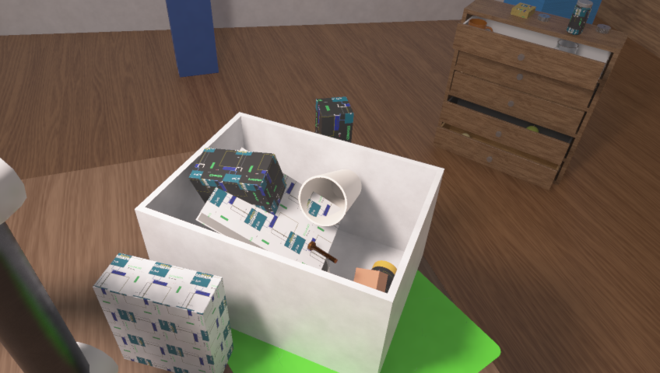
Prompt: In this picture, how far from the camera is the box seen at column 240, row 176? In mm, please.
Response: approx. 754 mm

Prompt: In this picture, how far from the camera is the block seen at column 371, row 278? In mm, please.
Response: approx. 818 mm

Prompt: In this picture, how far from the camera is the bolt seen at column 321, row 252? In mm, please.
Response: approx. 781 mm

Prompt: In this picture, how far from the camera is pixel column 128, row 167? In mm, please.
Response: approx. 1142 mm

